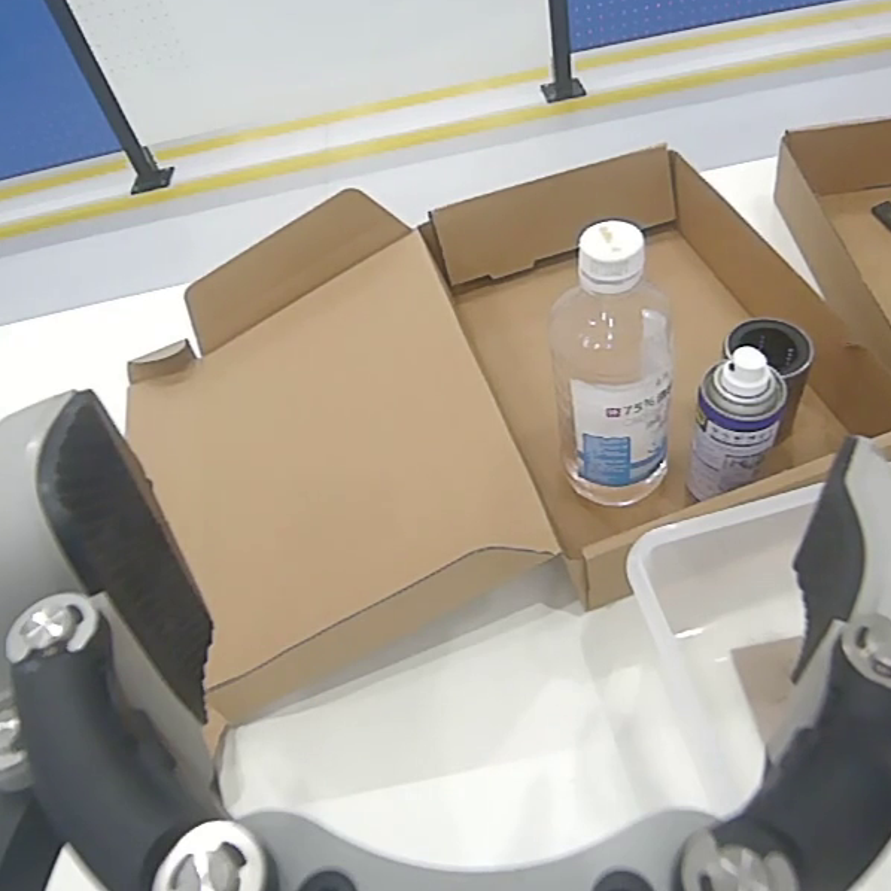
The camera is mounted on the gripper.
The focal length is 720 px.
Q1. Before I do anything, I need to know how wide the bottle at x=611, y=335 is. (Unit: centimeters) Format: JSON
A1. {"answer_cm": 6.0}

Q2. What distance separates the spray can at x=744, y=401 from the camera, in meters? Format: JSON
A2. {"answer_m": 0.363}

